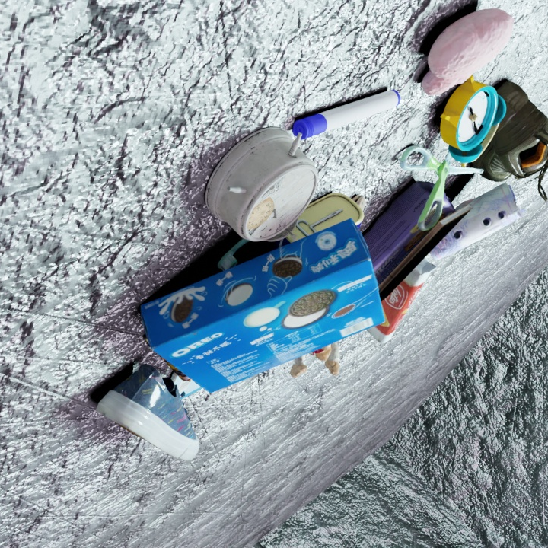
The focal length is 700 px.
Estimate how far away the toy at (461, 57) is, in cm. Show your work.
Edge pixels: (422, 87), (512, 17)
Actual size parallel to the image plane ~ 12.2 cm
Size in the image = sqrt((512 - 422)**2 + (87 - 17)**2) = 114 px
Distance = focal length * actual size / size in the image = 700 * 12.2 / 114 = 74.9 cm
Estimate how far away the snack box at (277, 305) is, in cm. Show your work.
Edge pixels: (153, 351), (371, 262)
Actual size parallel to the image plane ~ 26.1 cm
Size in the image = sqrt((371 - 153)**2 + (351 - 262)**2) = 235 px
Distance = focal length * actual size / size in the image = 700 * 26.1 / 235 = 77.7 cm
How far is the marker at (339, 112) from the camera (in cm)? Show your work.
Edge pixels: (292, 132), (400, 96)
Actual size parallel to the image plane ~ 11.3 cm
Size in the image = sqrt((400 - 292)**2 + (132 - 96)**2) = 114 px
Distance = focal length * actual size / size in the image = 700 * 11.3 / 114 = 69.4 cm
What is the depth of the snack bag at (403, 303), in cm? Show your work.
Edge pixels: (425, 258), (375, 338)
Actual size parallel to the image plane ~ 16.4 cm
Size in the image = sqrt((425 - 375)**2 + (338 - 258)**2) = 94 px
Distance = focal length * actual size / size in the image = 700 * 16.4 / 94 = 122.1 cm
